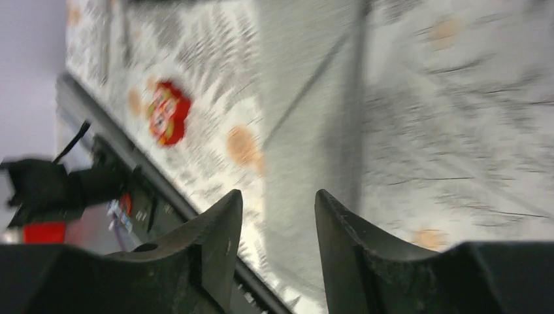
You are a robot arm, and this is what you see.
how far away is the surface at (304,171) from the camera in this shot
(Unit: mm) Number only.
244

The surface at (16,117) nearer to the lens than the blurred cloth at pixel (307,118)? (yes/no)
no

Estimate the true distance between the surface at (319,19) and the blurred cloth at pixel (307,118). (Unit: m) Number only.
0.075

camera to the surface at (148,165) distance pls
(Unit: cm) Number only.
40.8

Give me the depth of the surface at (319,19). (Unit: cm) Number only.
21.1

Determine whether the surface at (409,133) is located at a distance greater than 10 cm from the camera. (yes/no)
yes

